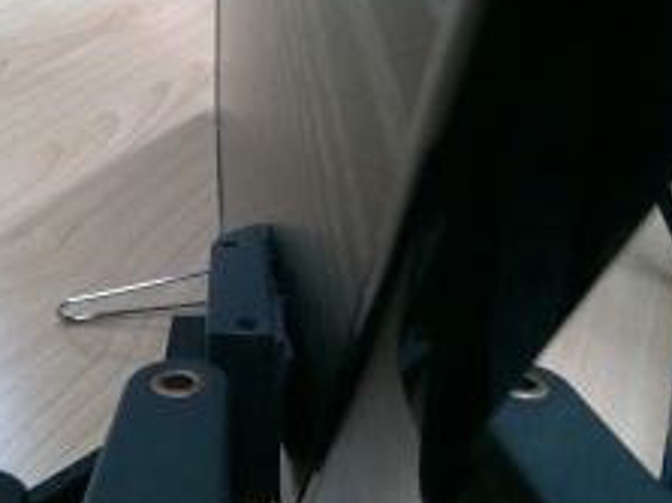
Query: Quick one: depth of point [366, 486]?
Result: 77 millimeters
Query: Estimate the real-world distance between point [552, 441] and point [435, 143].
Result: 40 millimeters
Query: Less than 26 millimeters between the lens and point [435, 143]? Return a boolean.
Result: False
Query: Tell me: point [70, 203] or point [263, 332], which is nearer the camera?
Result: Point [263, 332]
